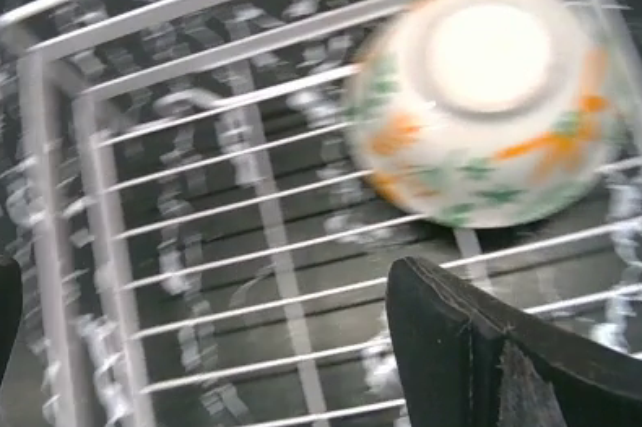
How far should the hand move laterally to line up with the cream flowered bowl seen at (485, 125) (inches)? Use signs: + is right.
+4.1
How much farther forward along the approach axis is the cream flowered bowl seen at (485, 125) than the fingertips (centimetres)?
9.3
